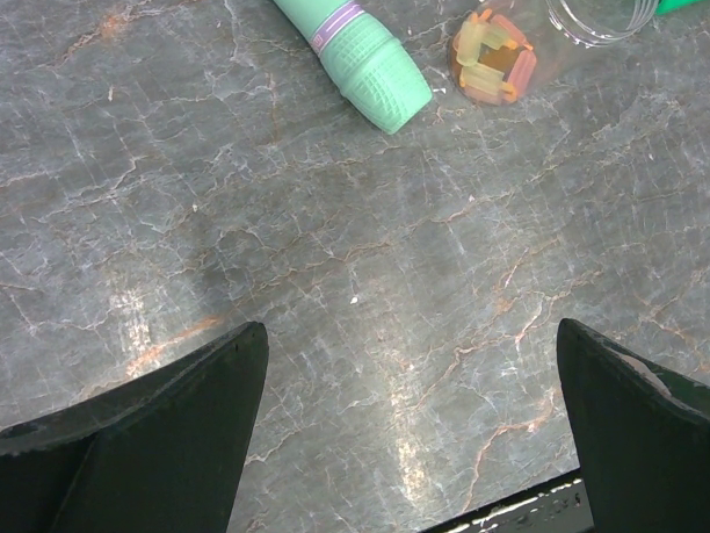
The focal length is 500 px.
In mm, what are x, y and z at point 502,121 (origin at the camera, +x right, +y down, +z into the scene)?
(105, -102, 344)

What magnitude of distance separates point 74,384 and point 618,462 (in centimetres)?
27.1

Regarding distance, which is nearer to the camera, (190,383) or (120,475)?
(120,475)

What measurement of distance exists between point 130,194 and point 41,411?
0.395 ft

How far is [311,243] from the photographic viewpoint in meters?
0.31

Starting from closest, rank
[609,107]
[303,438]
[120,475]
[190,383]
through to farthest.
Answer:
[120,475], [190,383], [303,438], [609,107]

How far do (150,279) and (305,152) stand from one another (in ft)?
0.37

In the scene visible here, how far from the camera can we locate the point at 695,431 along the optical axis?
69mm

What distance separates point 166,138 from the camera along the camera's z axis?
291mm

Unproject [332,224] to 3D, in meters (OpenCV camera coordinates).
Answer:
(-0.013, -0.026, 0.313)

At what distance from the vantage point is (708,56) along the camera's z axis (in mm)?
395

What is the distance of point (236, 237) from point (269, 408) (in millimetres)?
102

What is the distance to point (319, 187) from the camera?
1.023 ft

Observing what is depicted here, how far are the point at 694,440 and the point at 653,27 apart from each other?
42.6 cm

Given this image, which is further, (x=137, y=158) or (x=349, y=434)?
(x=349, y=434)

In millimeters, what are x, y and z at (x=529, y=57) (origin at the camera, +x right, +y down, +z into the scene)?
(111, -133, 309)

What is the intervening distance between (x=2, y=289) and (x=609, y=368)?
28.6 cm

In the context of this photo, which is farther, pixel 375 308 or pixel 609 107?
pixel 609 107

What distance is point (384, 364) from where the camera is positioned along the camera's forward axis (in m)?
0.32

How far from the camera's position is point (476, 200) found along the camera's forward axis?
338mm

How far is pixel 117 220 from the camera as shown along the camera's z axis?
0.934 ft

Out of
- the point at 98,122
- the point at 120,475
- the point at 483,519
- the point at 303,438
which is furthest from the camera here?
the point at 483,519

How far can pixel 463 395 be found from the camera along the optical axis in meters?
0.34
